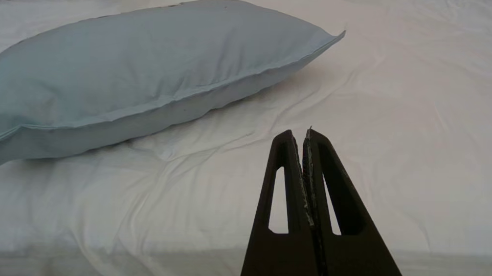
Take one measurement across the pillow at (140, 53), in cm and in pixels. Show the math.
Actual size ≈ 18.6 cm
Edges: (129, 12), (161, 128)
Size in pixels = √((161 − 129)² + (128 − 12)²) = 120 px
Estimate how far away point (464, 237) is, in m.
0.390
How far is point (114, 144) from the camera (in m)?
0.498
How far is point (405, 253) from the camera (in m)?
0.389
